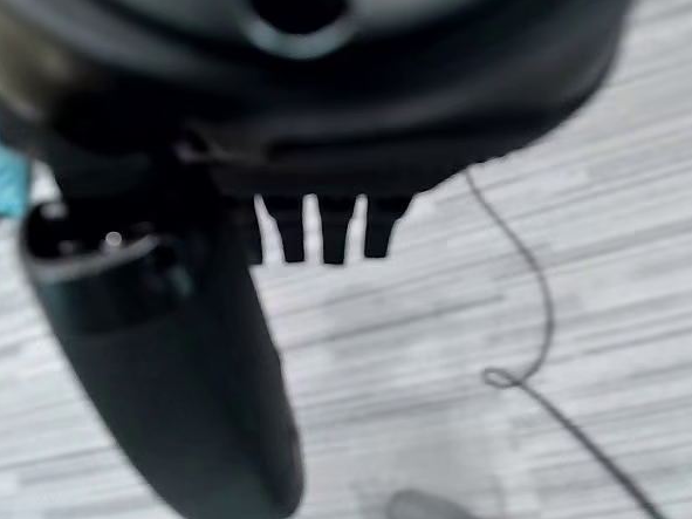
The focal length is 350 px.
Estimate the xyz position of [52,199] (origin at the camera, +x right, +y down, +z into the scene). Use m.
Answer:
(-0.063, -0.013, 0.074)

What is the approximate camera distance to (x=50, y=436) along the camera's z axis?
78.6 cm

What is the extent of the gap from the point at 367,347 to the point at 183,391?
0.591 m

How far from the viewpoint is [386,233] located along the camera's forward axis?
131 mm

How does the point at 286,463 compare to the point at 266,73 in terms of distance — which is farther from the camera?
the point at 286,463

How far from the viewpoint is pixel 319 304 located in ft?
2.293

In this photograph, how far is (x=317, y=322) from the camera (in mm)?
688

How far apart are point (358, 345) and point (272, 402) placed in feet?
1.879

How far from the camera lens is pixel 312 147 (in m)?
0.063

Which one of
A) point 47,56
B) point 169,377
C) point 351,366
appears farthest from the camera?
point 351,366

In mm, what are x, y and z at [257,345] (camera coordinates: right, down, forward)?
(-23, 22, 88)

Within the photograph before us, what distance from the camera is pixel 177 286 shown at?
69 mm

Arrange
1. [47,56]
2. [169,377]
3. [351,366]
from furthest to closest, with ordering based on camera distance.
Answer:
[351,366] > [169,377] > [47,56]

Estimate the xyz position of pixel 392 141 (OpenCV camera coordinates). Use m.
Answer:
(0.008, -0.021, 0.064)

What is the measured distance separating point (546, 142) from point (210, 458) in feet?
2.497

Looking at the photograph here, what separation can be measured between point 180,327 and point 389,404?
603 millimetres

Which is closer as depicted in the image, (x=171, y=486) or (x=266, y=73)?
(x=266, y=73)

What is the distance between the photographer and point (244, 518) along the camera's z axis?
99 mm

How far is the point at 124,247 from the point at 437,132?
0.061 meters

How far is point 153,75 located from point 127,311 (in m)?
0.041

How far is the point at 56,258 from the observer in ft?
0.223

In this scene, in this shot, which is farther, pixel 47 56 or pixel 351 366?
pixel 351 366

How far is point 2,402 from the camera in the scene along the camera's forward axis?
864 millimetres
